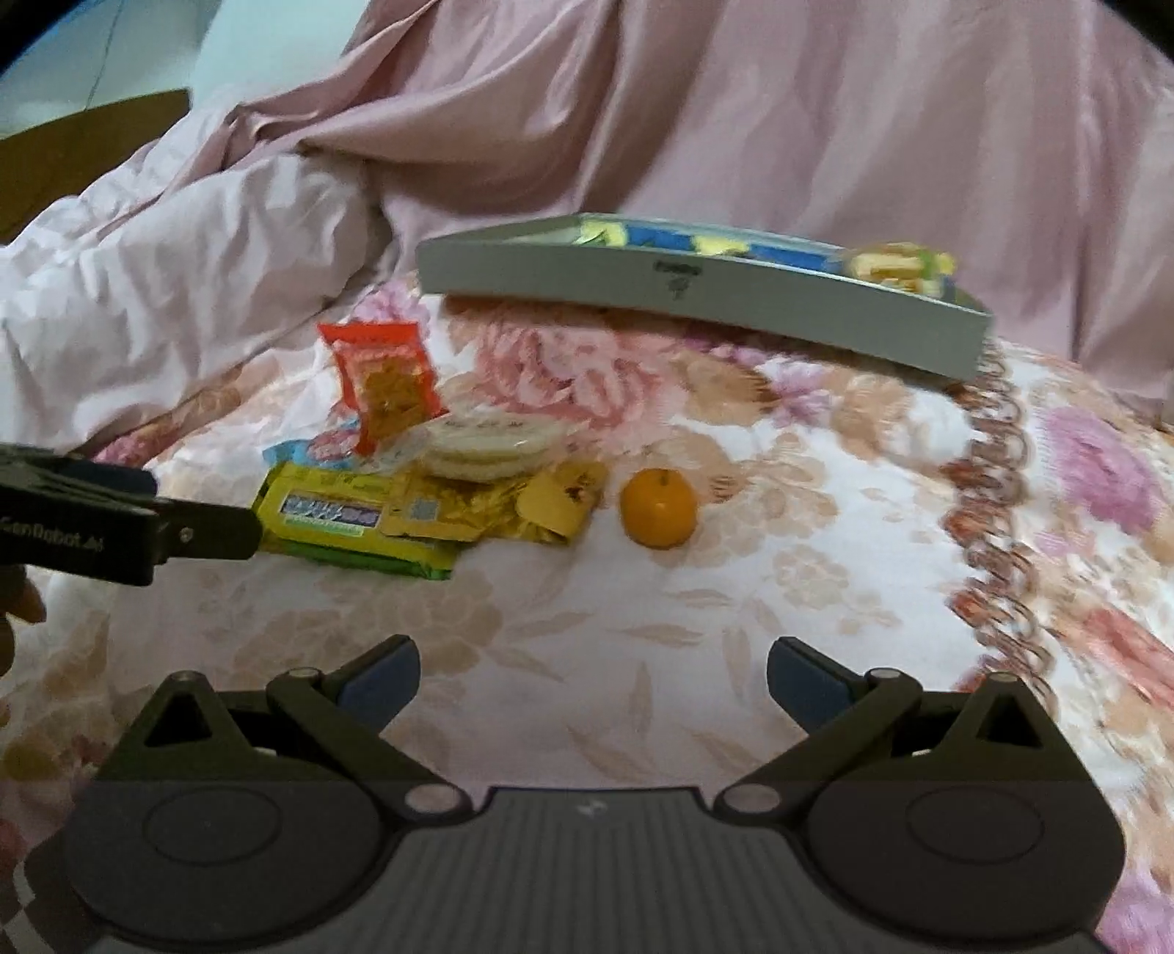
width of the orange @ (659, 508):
0.03 meters.
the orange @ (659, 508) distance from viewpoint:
0.23 meters.
